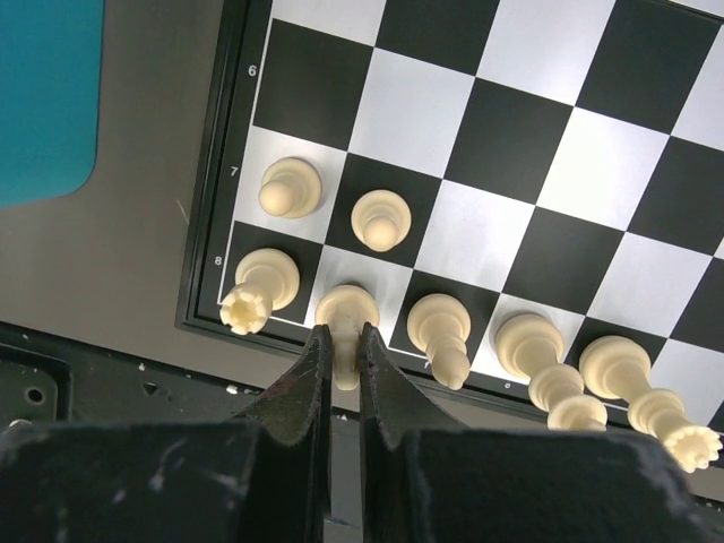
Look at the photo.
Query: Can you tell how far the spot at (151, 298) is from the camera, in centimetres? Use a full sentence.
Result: Measured from the camera, the spot at (151, 298) is 20.1 centimetres away.
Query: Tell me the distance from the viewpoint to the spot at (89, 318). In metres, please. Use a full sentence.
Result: Looking through the camera, the spot at (89, 318) is about 0.206 metres away.
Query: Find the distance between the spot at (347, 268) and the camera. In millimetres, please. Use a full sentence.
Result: The range from the camera to the spot at (347, 268) is 171 millimetres.
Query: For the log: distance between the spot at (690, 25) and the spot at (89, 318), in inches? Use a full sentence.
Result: The distance of the spot at (690, 25) from the spot at (89, 318) is about 10.3 inches.
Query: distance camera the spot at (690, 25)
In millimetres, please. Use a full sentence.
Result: The camera sees the spot at (690, 25) at a depth of 141 millimetres.
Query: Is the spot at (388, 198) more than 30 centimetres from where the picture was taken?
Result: No
